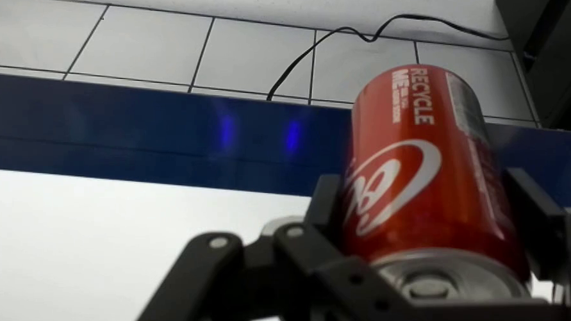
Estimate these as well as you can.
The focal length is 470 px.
Of the two, pixel column 342, row 138 and pixel column 384, row 22, the one nearest the camera is pixel column 342, row 138.
Ranking pixel column 268, row 47 and the white shelf near column 81, row 254 by depth, the farther comes out as pixel column 268, row 47.
From the viewpoint of this photo, pixel column 173, row 209 is 27.6 centimeters away.
From the viewpoint of this photo, pixel column 450, row 275 is 12.0 centimeters away.
Depth-wise, of pixel column 536, row 7 and pixel column 489, row 285, the nearer is pixel column 489, row 285.
Straight-line distance, pixel column 268, row 47 to the white shelf near column 81, row 254: 63.3 centimeters.
The straight-line distance between pixel column 489, row 285 and pixel column 173, row 209 is 19.5 centimeters.
